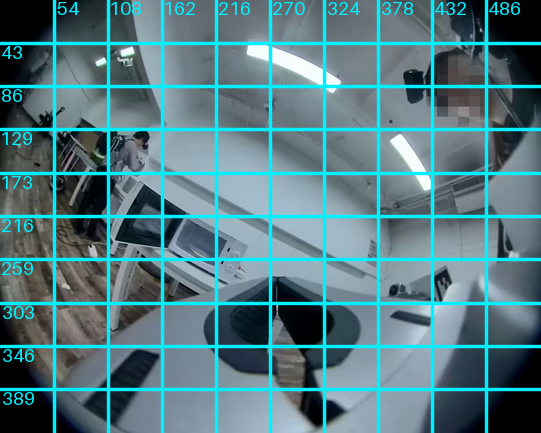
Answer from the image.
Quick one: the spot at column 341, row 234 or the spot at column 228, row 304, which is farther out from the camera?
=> spot at column 341, row 234
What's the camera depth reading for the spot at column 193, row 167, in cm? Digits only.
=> 183
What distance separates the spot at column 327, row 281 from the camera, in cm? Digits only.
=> 210
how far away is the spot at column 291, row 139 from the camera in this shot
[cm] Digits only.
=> 230
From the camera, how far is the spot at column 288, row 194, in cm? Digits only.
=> 216
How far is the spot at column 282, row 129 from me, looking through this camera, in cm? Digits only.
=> 219
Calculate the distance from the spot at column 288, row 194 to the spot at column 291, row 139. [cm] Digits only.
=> 117
